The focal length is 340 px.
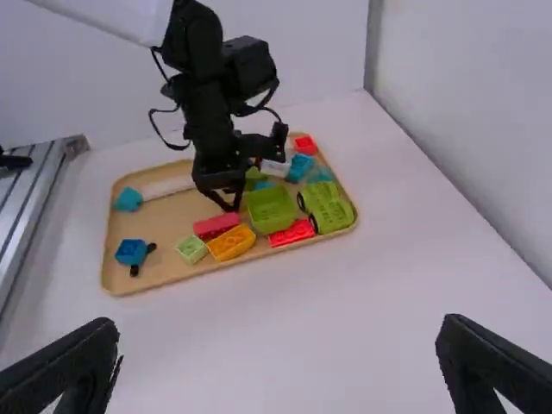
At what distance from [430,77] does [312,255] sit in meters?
0.371

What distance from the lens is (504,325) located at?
0.375m

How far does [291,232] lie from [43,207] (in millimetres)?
439

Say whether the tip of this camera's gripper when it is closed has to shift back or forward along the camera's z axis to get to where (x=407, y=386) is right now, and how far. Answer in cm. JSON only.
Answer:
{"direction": "forward", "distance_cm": 24.8}

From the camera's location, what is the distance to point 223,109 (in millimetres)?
412

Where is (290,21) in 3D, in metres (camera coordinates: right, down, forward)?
(0.025, -0.367, 0.650)

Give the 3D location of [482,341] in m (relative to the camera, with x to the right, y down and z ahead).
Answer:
(0.046, 0.029, 0.075)

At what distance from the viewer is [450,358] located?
3.48 inches

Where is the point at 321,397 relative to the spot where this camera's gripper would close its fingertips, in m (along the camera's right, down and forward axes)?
(0.045, 0.156, 0.250)

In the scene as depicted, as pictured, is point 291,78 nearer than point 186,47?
No

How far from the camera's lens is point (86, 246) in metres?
0.529

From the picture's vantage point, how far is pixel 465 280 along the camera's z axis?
0.418 meters

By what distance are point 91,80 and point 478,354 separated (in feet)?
2.448

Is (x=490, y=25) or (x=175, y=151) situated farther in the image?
(x=175, y=151)

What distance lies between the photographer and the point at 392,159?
596 millimetres

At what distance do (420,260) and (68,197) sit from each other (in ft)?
1.992

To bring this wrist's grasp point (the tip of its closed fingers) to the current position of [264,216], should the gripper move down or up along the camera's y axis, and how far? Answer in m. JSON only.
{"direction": "up", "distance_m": 0.027}

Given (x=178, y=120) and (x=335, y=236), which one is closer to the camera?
(x=335, y=236)

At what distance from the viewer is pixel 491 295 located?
40.1 centimetres

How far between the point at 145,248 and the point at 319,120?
0.433m

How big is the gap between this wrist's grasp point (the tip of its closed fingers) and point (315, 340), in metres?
0.316

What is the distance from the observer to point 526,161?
1.382ft

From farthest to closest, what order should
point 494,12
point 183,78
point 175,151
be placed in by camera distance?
1. point 175,151
2. point 494,12
3. point 183,78

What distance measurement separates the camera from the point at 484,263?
0.433 m

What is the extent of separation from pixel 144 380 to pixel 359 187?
406 mm

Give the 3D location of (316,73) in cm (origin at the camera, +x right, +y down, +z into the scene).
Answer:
(8.7, -29.9, 73.4)

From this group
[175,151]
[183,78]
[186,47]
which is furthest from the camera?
[175,151]
